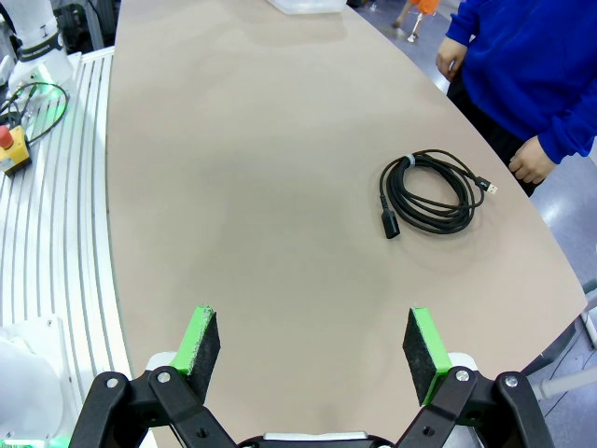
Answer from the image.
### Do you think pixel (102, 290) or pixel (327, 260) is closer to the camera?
pixel (327, 260)

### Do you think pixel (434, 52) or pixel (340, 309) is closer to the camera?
pixel (340, 309)

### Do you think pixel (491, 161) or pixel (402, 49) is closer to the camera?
pixel (491, 161)

